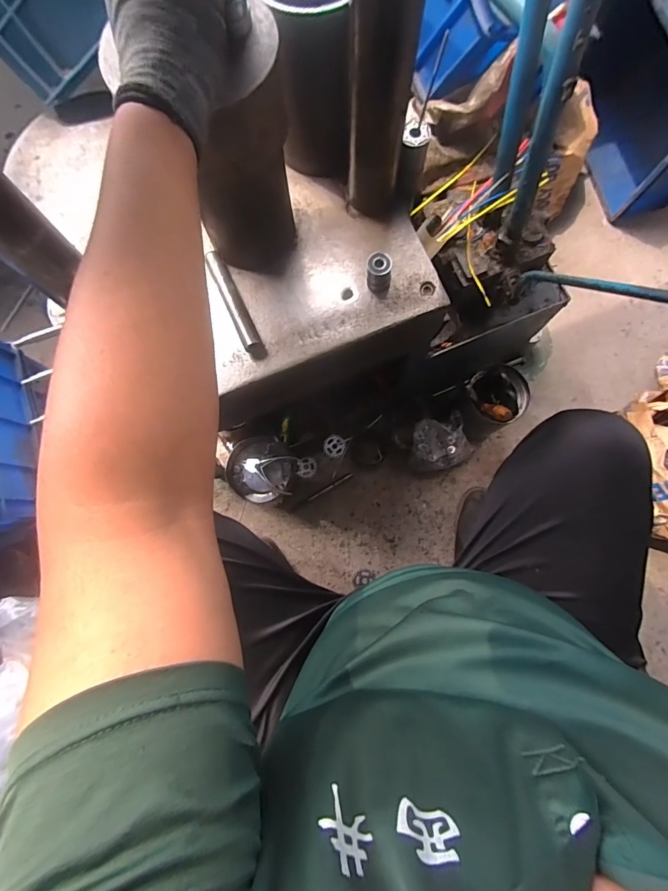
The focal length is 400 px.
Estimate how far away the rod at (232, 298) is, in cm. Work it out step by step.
Edges: (209, 251), (260, 360)
True size ≈ 15.2 cm
Size in pixels = sqrt((260 - 209)^2 + (360 - 251)^2) = 120 px
Depth = focal length * true size / size in pixels = 400 * 15.2 / 120 = 50.7 cm
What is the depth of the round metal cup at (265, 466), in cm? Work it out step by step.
Edges: (225, 469), (296, 469)
True size ≈ 13.8 cm
Size in pixels = 296 - 225 = 71 px
Depth = focal length * true size / size in pixels = 400 * 13.8 / 71 = 77.7 cm
